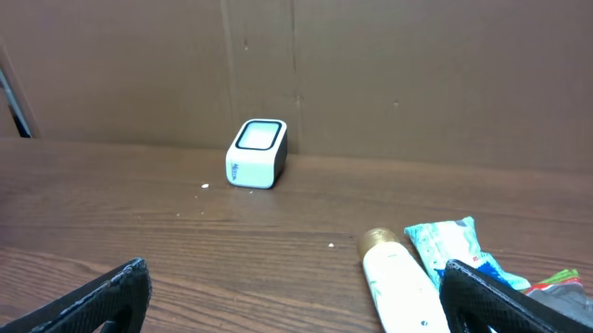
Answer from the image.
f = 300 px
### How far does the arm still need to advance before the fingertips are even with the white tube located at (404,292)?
11.9 cm or so.

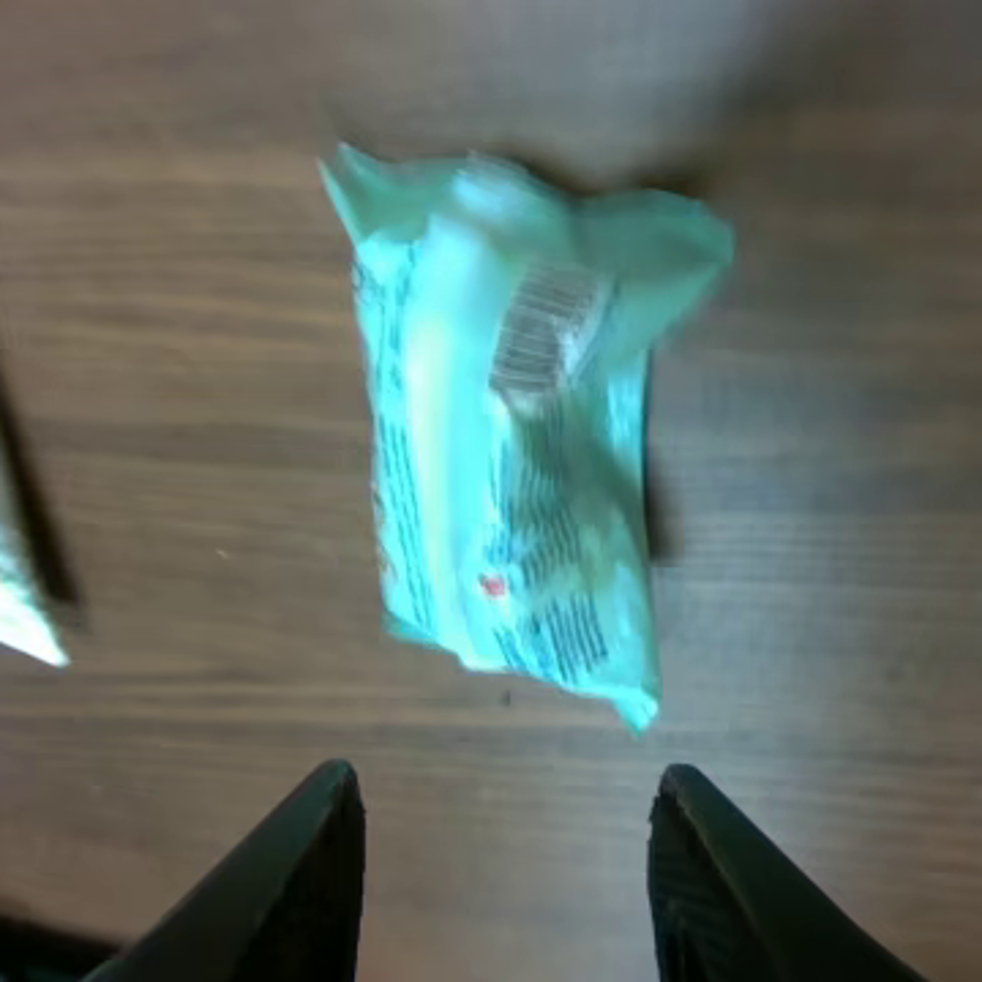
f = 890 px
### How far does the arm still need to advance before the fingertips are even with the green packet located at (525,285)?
9.5 cm or so.

